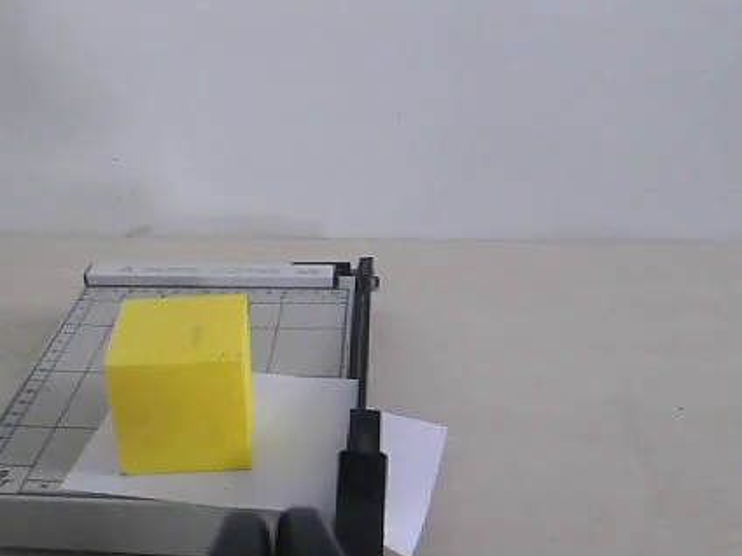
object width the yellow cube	0.06 metres.
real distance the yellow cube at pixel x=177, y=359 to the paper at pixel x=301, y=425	0.08 metres.
